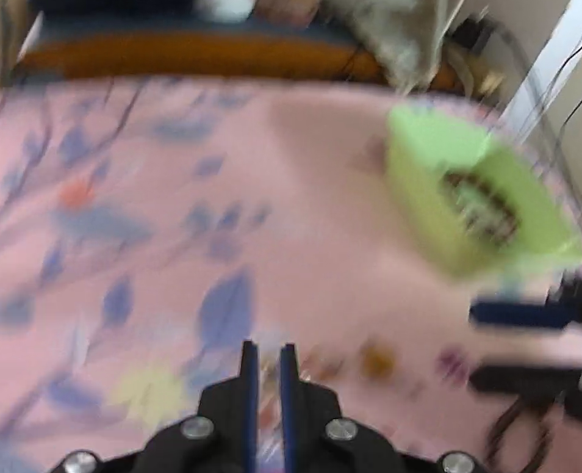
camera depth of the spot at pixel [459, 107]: 50.6 cm
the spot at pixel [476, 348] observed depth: 22.0 cm
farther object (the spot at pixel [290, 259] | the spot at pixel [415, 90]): the spot at pixel [415, 90]
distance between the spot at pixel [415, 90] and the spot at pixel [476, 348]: 38.0 cm
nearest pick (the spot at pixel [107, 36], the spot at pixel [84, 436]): the spot at pixel [84, 436]
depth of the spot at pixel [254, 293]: 20.1 cm
